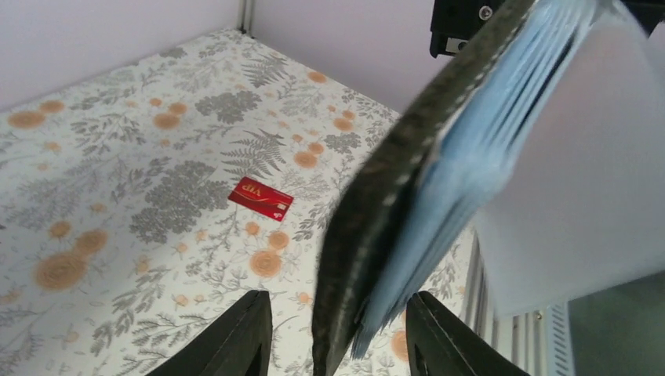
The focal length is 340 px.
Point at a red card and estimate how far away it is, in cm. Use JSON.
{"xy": [259, 197], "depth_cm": 50.6}
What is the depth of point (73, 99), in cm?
53.3
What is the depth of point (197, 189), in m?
0.48
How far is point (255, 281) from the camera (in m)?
0.42
